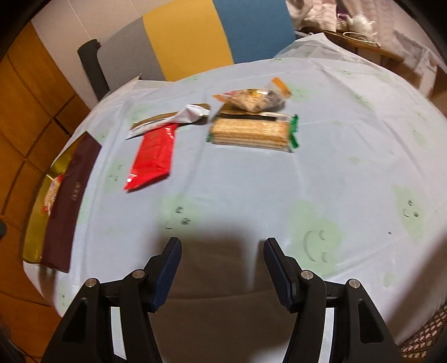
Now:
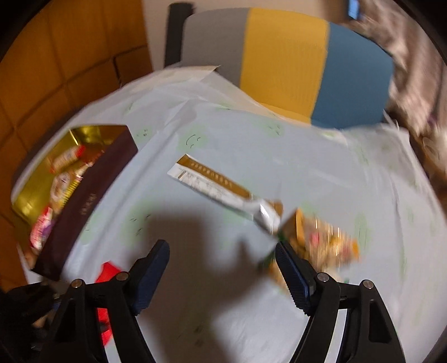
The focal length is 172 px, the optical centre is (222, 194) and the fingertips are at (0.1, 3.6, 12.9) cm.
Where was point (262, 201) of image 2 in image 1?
[187, 105]
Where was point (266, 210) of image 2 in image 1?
[192, 107]
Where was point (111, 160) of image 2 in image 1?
[86, 158]
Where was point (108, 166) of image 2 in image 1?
[85, 163]
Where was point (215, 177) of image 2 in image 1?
[155, 118]
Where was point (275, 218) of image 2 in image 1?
[202, 109]
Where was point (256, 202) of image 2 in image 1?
[183, 108]
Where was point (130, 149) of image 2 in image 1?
[96, 147]
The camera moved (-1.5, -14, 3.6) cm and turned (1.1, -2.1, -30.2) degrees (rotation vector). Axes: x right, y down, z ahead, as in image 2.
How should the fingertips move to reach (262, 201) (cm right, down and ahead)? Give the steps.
Same point in image 1: (187, 105)
Lens distortion: too large to triangulate
Estimated depth ≈ 19.0 cm
Right of the camera ≈ 4.6 cm
Down from the camera ≈ 0.8 cm
Offset = (right, down, depth) − fingertips = (4.6, 0.8, 19.0) − (0.1, 3.6, 12.9) = (4.5, -2.8, 6.1) cm
Between the fingers? no
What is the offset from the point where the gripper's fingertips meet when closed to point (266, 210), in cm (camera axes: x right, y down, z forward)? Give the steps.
Same point in image 1: (192, 107)
Lens distortion: too large to triangulate
Estimated depth ≈ 18.5 cm
Right of the camera ≈ 4.9 cm
Down from the camera ≈ 1.8 cm
Offset = (right, down, depth) − fingertips = (4.9, 1.8, 18.5) − (0.1, 3.6, 12.9) = (4.8, -1.8, 5.6) cm
Between the fingers? no
